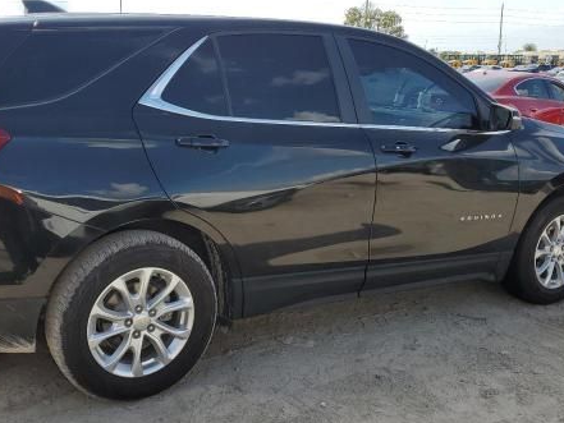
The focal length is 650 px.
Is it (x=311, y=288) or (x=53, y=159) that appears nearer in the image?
(x=53, y=159)

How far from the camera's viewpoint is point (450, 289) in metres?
4.95

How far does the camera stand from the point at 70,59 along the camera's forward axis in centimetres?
287

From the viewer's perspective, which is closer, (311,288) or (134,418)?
(134,418)

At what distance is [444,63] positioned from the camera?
162 inches

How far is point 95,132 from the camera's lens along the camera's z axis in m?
2.79

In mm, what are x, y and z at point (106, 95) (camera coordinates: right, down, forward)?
(-791, -527, 2884)

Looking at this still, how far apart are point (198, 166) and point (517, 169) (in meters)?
2.27

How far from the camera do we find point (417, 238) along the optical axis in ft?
12.7

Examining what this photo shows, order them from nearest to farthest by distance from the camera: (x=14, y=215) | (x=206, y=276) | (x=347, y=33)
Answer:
(x=14, y=215) → (x=206, y=276) → (x=347, y=33)

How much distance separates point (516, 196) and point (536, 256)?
54cm

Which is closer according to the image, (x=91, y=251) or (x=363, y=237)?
(x=91, y=251)

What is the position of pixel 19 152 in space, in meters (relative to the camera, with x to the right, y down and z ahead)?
(-1.08, -0.24, 2.61)

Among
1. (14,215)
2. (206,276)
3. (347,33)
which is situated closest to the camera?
(14,215)

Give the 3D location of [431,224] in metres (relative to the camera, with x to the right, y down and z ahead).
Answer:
(0.88, 0.08, 3.92)

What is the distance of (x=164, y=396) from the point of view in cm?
315

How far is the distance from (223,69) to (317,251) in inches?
42.2

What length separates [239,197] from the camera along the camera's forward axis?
3.13m

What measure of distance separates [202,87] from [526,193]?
2.35m

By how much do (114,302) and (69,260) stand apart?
0.31 m

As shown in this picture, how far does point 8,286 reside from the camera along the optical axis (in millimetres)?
2653

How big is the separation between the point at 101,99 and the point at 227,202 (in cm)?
75

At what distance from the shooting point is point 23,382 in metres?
3.17
